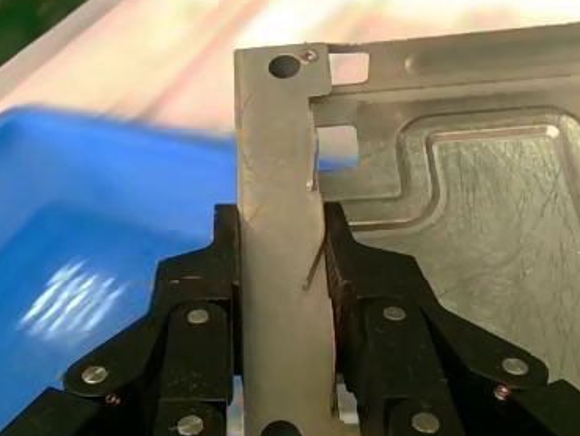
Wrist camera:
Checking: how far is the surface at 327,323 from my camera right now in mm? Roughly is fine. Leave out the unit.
151
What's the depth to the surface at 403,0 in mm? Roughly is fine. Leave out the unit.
660
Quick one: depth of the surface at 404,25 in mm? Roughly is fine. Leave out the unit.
632
